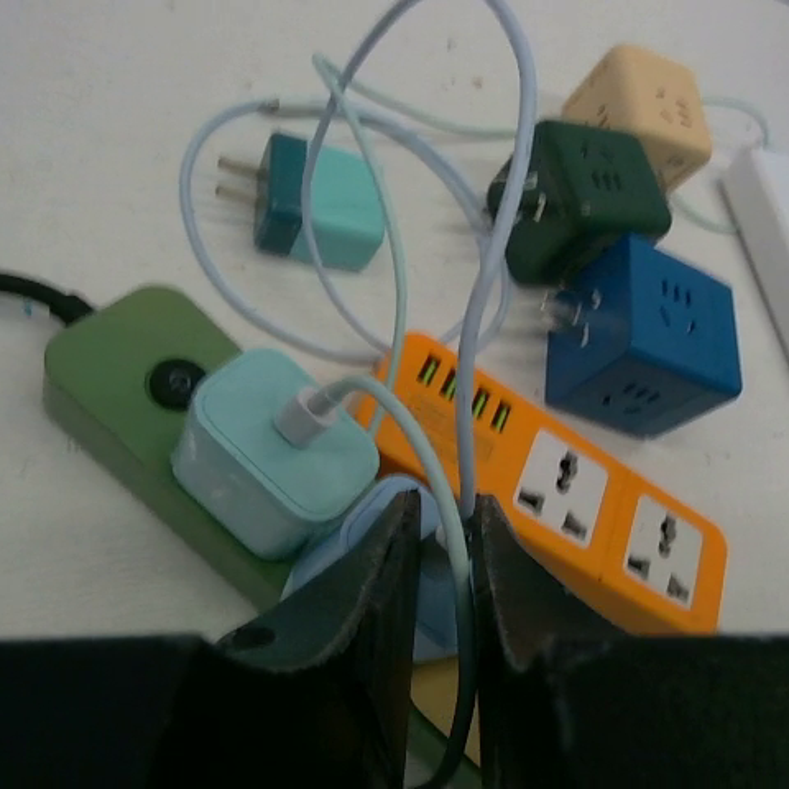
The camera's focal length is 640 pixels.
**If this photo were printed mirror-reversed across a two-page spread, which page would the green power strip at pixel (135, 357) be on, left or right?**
right

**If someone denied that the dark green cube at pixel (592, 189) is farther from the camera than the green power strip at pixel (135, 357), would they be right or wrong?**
wrong

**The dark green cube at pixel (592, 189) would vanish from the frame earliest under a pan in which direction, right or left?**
left

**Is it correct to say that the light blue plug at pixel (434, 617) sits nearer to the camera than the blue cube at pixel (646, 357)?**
yes

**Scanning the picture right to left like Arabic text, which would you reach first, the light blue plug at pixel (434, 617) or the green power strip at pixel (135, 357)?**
the light blue plug

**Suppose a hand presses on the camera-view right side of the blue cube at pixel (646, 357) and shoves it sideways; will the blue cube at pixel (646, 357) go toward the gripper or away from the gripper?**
toward the gripper

